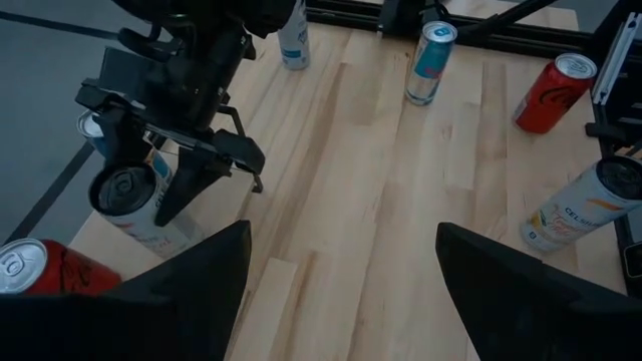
> delta depth the point at <307, 166> vs the point at <396, 272>? Give it in centimeters. Number only.
8.9
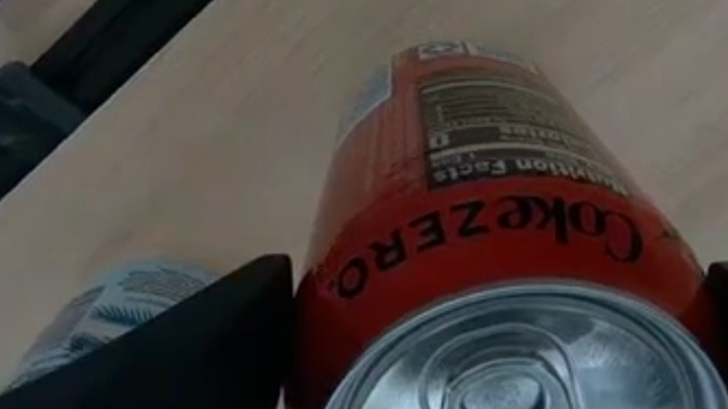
> delta depth the point at <646, 114> vs the point at <453, 114>? Give it in centimeters. Number only.
7.3
